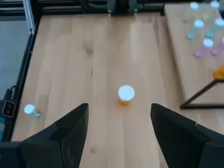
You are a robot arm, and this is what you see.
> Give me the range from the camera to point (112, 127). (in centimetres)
44.8 centimetres
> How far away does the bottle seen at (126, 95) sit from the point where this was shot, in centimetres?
41.9 centimetres
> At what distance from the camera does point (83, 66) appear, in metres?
0.536 metres
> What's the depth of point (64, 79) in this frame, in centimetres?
51.3 centimetres
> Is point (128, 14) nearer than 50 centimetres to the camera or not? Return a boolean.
false
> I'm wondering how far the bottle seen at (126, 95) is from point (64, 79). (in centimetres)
22.8 centimetres
